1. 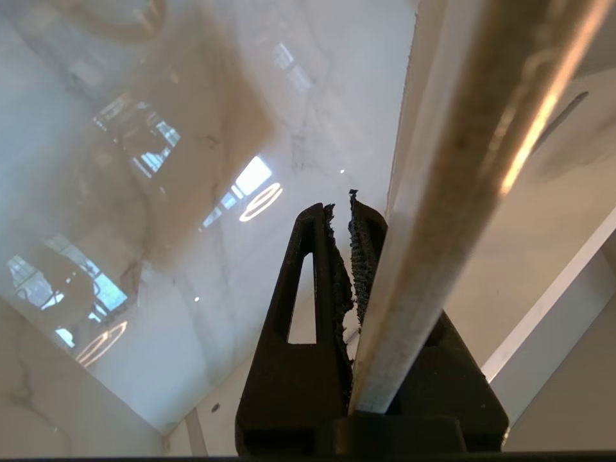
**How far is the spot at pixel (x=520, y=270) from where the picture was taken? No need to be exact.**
Roughly 255 millimeters

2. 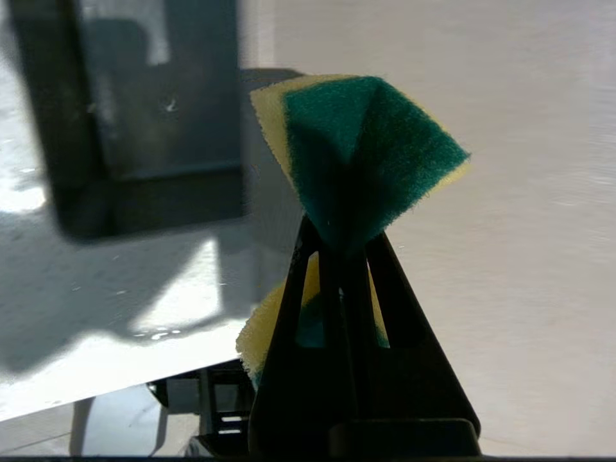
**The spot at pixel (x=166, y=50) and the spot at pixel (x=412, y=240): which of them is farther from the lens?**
The spot at pixel (x=412, y=240)

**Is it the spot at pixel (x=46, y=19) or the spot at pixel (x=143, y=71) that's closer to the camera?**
The spot at pixel (x=46, y=19)

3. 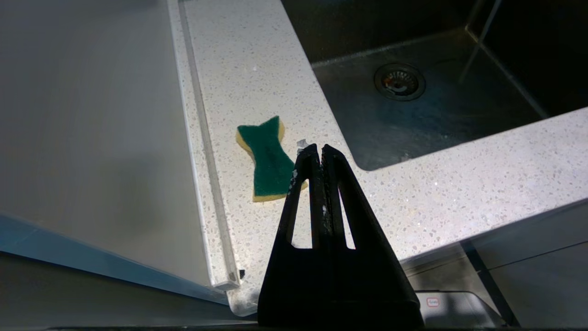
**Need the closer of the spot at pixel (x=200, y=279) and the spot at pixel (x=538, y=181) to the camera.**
The spot at pixel (x=200, y=279)

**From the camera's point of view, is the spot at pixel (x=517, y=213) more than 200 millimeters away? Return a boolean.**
True

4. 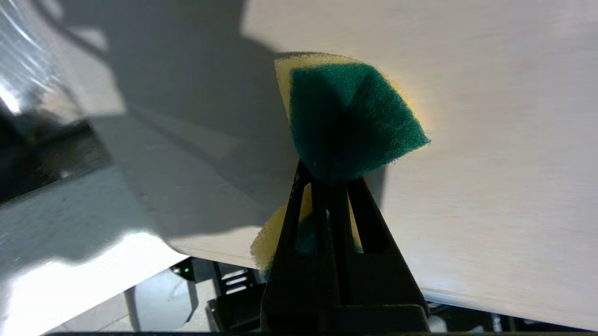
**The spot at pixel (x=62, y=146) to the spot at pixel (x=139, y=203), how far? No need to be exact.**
Roughly 212 millimeters

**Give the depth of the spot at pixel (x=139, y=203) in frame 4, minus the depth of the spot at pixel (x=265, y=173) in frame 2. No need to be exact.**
-41 millimeters

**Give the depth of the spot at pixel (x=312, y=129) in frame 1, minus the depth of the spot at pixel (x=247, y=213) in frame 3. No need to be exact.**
59 millimeters

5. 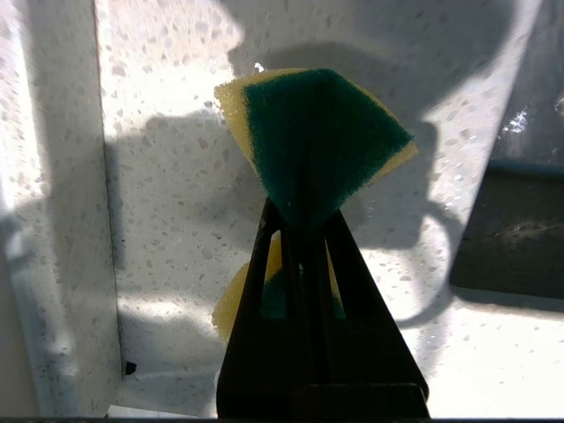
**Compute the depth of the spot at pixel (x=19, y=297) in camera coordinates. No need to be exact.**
Roughly 146 millimeters

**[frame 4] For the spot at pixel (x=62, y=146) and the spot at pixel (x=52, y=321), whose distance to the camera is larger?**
The spot at pixel (x=62, y=146)

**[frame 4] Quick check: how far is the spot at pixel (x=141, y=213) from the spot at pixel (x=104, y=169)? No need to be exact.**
Roughly 44 millimeters

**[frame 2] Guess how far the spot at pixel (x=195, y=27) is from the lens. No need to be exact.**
Roughly 254 millimeters

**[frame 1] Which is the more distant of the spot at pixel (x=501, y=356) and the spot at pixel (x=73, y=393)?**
The spot at pixel (x=73, y=393)

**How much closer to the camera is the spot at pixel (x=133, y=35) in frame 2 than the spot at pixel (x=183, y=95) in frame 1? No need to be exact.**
88 millimeters

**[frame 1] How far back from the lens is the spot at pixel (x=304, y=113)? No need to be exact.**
Roughly 372 millimeters

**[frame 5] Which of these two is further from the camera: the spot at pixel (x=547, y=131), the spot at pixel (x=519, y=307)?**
The spot at pixel (x=519, y=307)

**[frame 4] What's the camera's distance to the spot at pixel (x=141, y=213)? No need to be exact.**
Roughly 246 millimeters

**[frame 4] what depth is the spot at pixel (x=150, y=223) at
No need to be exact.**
Roughly 251 millimeters

